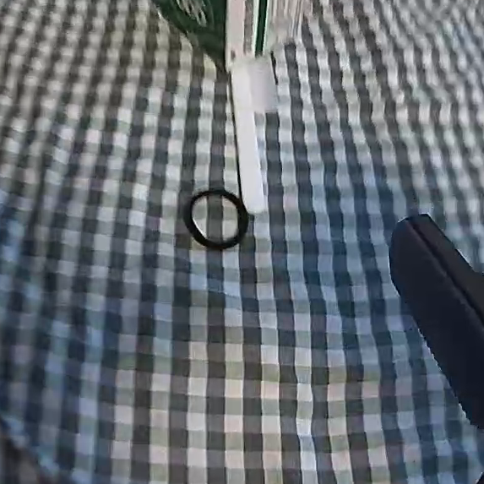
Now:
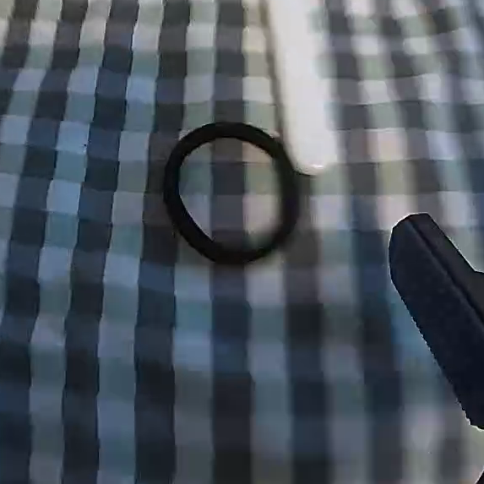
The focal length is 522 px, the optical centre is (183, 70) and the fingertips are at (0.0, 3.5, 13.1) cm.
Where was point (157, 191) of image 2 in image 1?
[181, 218]
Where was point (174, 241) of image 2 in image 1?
[189, 238]
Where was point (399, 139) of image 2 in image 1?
[297, 201]
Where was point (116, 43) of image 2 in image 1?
[161, 148]
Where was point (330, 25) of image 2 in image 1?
[268, 146]
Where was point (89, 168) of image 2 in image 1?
[147, 206]
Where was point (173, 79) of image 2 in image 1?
[189, 168]
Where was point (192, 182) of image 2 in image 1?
[198, 214]
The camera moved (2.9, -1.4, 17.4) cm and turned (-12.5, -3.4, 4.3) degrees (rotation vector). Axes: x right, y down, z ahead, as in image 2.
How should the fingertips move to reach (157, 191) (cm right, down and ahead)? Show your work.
In image 1: (181, 218)
Lens distortion: too large to triangulate
Estimated depth ≈ 14.4 cm
Right of the camera = (x - centre x) × depth / focal length = (157 - 183) × 14.4 / 522 = -0.7 cm
Down from the camera = (y - centre y) × depth / focal length = (191 - 70) × 14.4 / 522 = 3.3 cm
Offset = (right, down, depth) - fingertips = (-0.7, 3.3, 14.4) - (0.0, 3.5, 13.1) = (-0.7, -0.2, 1.3) cm
Between the fingers? maybe
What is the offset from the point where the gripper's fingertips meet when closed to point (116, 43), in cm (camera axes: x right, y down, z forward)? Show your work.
In image 1: (161, 148)
Lens distortion: small
Corrected for the turn = (161, 148) rotated by (12.5, 3.4, -4.3) degrees = (194, 34)
Disparity in x = 194 - 116 = 78 px
Pixels from centre = 194 - 183 = 11 px
Depth = (focal length × move right - pixels from centre × move ahead) / disparity = (522 × 2.9 - 11 × 17.4) / 78 = (1513.8 - 191.4) / 78 = 1322.4 / 78 = 17.0 cm
Right of the camera = (x - centre x) × depth / focal length = (116 - 183) × 17.0 / 522 = -2.2 cm
Down from the camera = (y - centre y) × depth / focal length = (43 - 70) × 17.0 / 522 = -0.9 cm
Offset = (right, down, depth) - fingertips = (-2.2, -0.9, 17.0) - (0.0, 3.5, 13.1) = (-2.2, -4.4, 3.9) cm
Between the fingers? no
